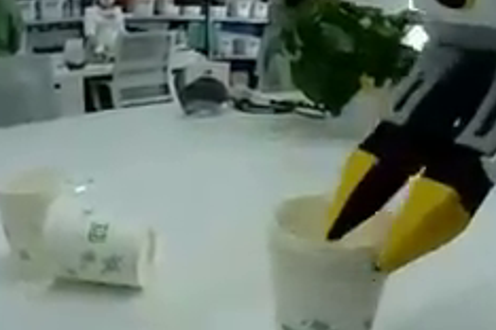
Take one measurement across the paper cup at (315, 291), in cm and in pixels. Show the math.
True size ≈ 5.6 cm
Edges: (274, 288), (377, 296)
Size in pixels = √((377 − 274)² + (296 − 288)²) = 103 px
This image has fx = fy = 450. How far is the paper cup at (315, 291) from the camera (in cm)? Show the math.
Depth = focal length × true size / size in pixels = 450 × 5.6 / 103 = 24.5 cm
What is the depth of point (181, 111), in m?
1.17
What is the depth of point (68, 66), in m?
2.99
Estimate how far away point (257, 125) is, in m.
1.00
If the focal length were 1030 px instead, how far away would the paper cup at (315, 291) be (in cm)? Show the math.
Depth = focal length × true size / size in pixels = 1030 × 5.6 / 103 = 56.0 cm
